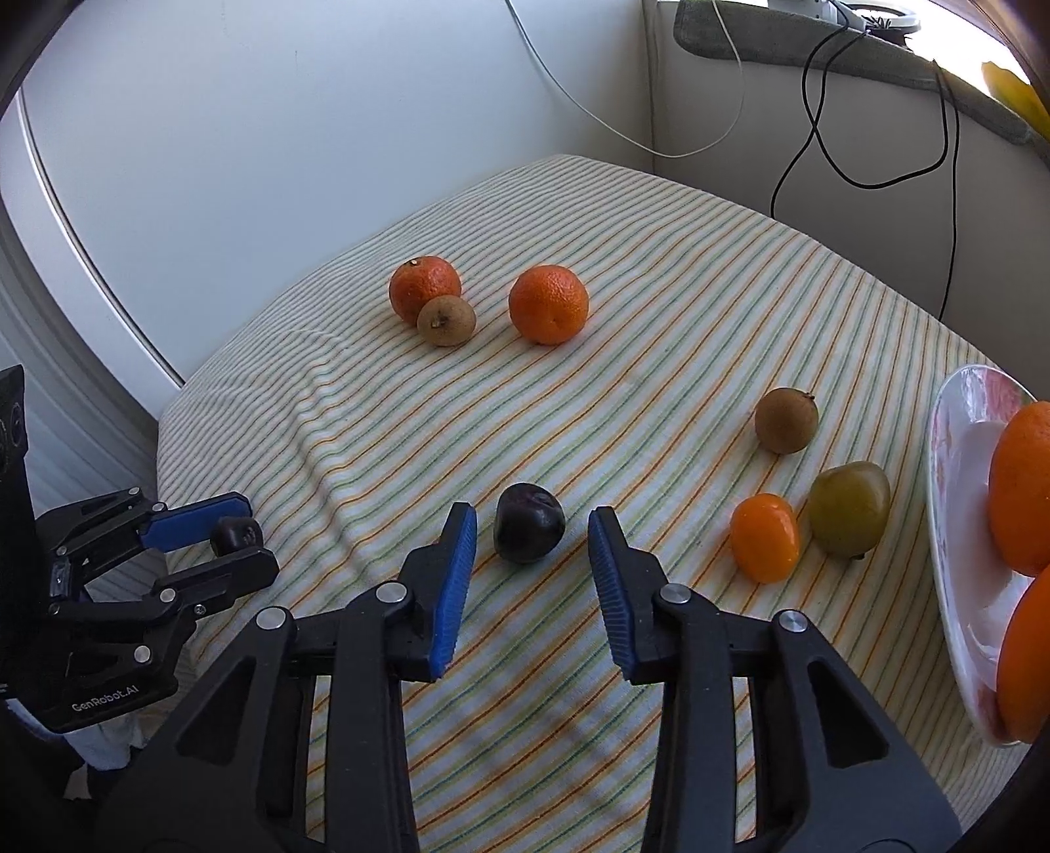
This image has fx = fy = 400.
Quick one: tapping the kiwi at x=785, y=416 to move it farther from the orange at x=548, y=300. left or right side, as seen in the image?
left
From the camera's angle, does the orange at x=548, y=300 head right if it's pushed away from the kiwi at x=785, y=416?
no
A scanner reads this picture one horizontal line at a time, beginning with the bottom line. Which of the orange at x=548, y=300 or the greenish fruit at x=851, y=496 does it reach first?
the greenish fruit
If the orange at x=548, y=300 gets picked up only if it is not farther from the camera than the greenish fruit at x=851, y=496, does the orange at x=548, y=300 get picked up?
no
